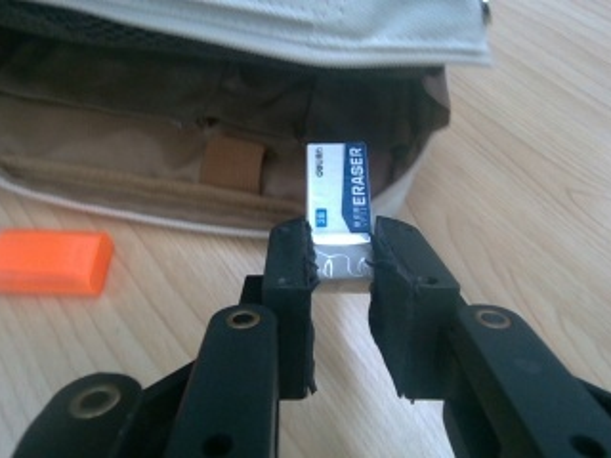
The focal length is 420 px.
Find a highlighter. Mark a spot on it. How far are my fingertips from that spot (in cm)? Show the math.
Where the fingertips would meet: pixel (337, 252), depth ~ 11.2 cm
Highlighter: pixel (23, 262), depth ~ 15.1 cm
Forward = object depth - fingertip depth = 15.1 - 11.2 = 3.9 cm
Right of the fingertips ~ -11.2 cm
Down from the fingertips ~ 0.6 cm
Total distance = sqrt(forward**2 + right**2 + down**2) = sqrt(3.9**2 + (-11.2)**2 + 0.6**2) = 11.9 cm
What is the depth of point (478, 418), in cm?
6.4
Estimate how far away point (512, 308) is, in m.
0.154
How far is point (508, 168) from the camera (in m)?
0.185
